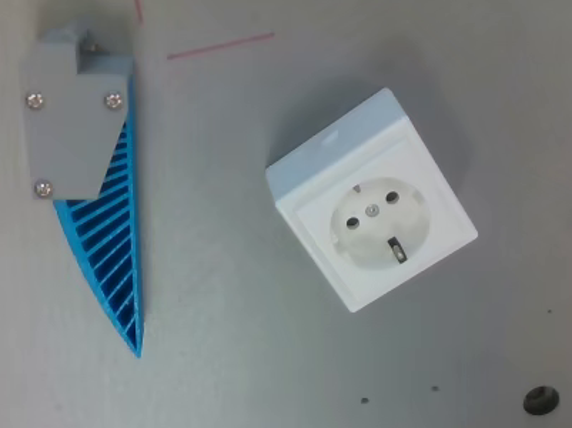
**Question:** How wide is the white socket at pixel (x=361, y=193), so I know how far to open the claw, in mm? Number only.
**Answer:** 60

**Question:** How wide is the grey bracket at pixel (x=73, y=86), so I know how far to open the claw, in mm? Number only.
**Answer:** 39

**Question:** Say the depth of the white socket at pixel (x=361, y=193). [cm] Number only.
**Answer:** 35.1

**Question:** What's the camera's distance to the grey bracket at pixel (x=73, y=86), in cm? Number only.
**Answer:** 32.8

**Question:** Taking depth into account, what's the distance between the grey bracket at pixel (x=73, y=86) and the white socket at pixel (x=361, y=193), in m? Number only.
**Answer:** 0.121

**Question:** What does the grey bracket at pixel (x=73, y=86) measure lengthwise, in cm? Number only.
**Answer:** 6.8

